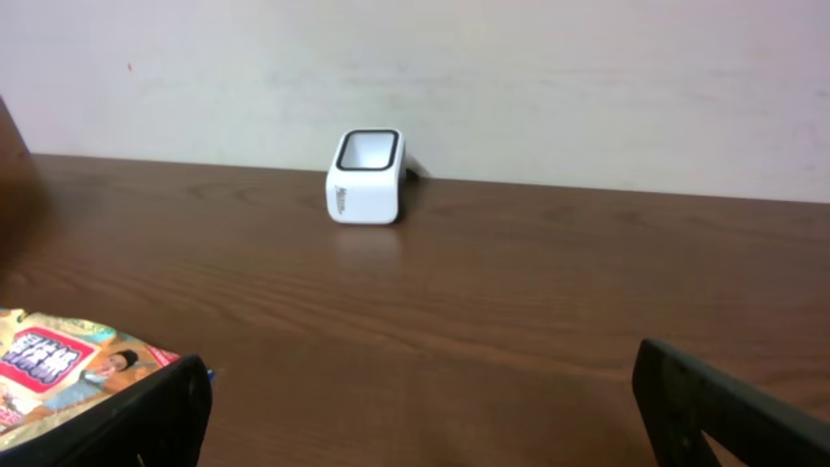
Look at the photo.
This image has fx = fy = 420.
Input: How much left-right adjustment before the fingers are lined up with the snack bag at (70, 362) (cm)?
Output: 24.1 centimeters left
Input: How much more forward travel do the fingers need to be level with the snack bag (cm)?
Output: 15.5 centimeters
